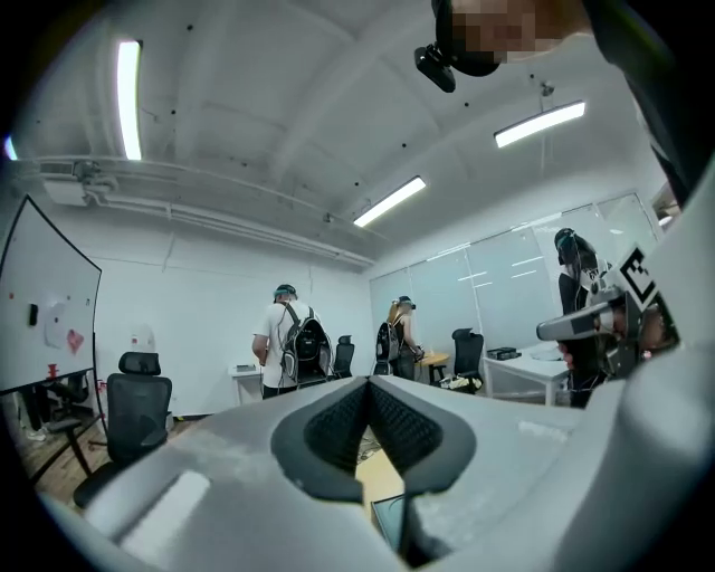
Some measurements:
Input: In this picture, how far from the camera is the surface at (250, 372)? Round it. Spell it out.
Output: one hundred seventy-four centimetres
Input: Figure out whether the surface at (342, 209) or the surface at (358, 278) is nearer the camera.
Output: the surface at (342, 209)
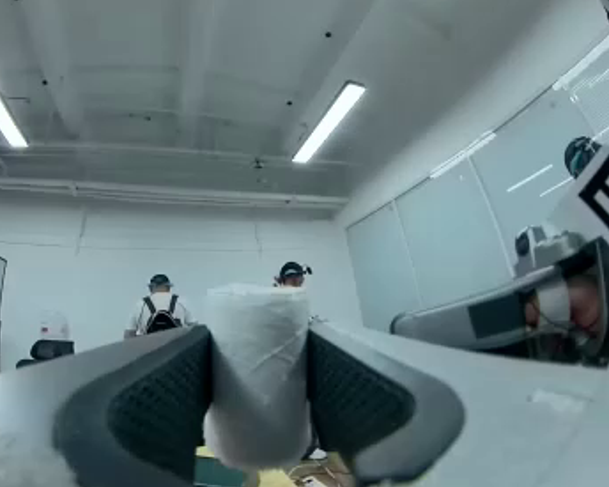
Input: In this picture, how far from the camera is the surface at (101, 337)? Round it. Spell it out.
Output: two hundred forty-eight centimetres
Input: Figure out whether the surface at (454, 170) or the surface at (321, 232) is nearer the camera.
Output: the surface at (454, 170)
